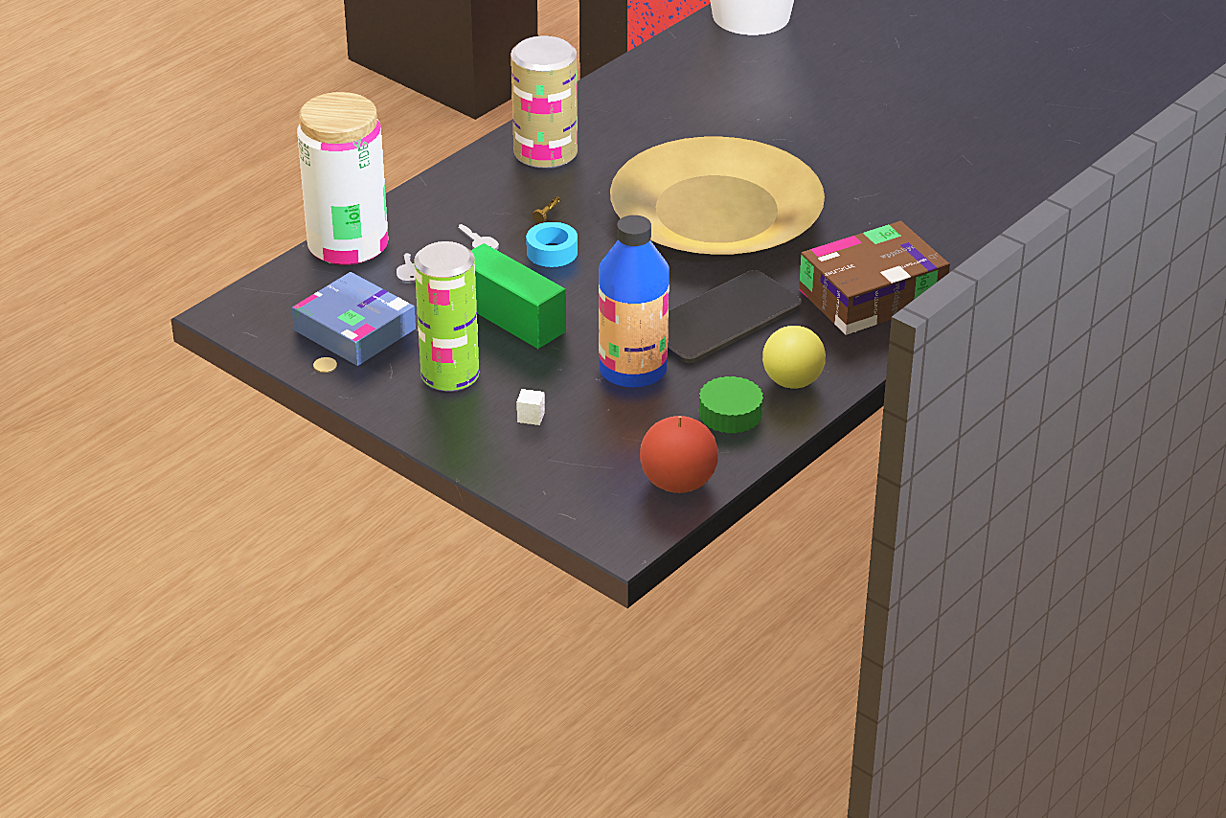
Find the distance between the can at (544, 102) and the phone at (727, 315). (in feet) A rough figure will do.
1

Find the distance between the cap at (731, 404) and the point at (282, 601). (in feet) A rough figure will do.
4

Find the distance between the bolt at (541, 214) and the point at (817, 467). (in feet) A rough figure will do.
4

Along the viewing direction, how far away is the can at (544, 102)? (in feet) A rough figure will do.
8

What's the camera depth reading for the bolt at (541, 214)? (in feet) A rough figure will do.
8

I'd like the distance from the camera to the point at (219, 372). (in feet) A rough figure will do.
12

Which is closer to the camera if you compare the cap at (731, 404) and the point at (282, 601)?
cap at (731, 404)

